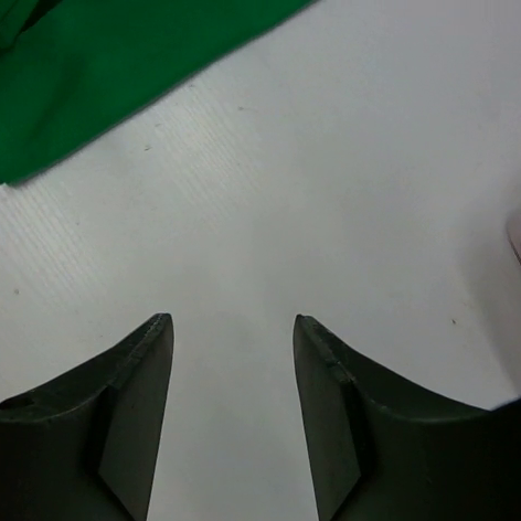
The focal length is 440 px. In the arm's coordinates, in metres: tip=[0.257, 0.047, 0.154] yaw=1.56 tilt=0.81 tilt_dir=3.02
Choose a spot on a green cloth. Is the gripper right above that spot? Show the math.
Green cloth: at (38, 76)
Going straight down, the gripper lands at: (210, 282)
Gap right in the image ≈ -0.109 m
Gap up in the image ≈ 0.136 m
Image right, in the arm's axes = (cos(yaw), sin(yaw)) = (cos(1.56), sin(1.56)) = (0.011, 1.000)
Image up, in the arm's axes = (-sin(yaw), cos(yaw)) = (-1.000, 0.011)
Move = gap right × image right + gap up × image up = -0.109 × (0.011, 1.000) + 0.136 × (-1.000, 0.011) = (-0.137, -0.108) m
New position = tip + move = (0.257, 0.047) + (-0.137, -0.108) = (0.120, -0.061) m
Length of the move = √((-0.137)² + (-0.108)²) = 0.174 m
Lined up (within 0.02 m)? 0.174 ≥ 0.02, so no
